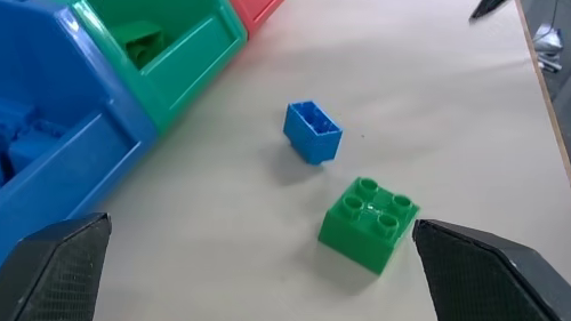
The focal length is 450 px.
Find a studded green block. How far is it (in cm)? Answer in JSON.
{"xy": [369, 224], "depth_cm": 19.3}
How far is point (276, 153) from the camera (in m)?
0.250
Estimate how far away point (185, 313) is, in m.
0.174
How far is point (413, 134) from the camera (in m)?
0.271
